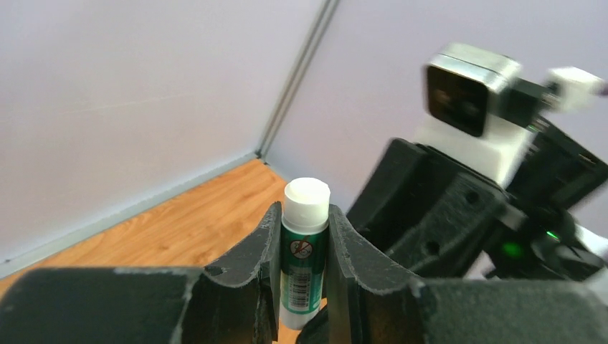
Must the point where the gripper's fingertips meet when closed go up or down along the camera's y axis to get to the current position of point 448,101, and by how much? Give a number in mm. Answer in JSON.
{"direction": "up", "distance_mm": 59}

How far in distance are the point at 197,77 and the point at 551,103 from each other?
20.68 inches

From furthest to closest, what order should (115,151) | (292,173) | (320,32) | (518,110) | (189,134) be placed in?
1. (292,173)
2. (320,32)
3. (189,134)
4. (115,151)
5. (518,110)

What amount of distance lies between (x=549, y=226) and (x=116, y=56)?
49.1 cm

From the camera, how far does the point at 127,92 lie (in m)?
0.446

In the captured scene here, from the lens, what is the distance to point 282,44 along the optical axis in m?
0.713

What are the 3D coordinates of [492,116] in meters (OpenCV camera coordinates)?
(0.096, -0.031, 0.161)

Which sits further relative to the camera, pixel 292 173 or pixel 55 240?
pixel 292 173

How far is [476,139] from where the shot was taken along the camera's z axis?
176mm

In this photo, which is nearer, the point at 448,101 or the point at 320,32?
the point at 448,101

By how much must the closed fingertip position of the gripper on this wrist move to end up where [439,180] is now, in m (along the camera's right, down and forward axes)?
(0.076, -0.014, 0.028)

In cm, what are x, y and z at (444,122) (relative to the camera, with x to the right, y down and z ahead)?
(8.1, -3.2, 18.5)

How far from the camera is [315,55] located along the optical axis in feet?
2.640

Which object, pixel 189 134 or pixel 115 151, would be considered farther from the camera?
pixel 189 134

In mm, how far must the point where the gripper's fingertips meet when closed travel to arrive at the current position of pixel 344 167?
736

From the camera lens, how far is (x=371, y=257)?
8.6 centimetres

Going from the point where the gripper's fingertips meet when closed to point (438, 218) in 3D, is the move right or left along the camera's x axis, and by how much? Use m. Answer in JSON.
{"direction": "right", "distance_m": 0.069}

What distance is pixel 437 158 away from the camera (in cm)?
17.9

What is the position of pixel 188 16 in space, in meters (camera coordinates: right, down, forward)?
(-0.178, -0.233, 0.450)

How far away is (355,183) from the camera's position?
2.890 feet

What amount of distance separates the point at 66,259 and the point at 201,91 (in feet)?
1.161

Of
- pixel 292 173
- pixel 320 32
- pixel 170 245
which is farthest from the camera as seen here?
pixel 292 173

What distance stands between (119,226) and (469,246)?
59.4 cm

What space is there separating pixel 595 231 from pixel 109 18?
3.055 ft

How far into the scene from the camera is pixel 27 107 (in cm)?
34.8

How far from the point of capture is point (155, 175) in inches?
24.50

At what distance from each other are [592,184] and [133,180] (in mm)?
635
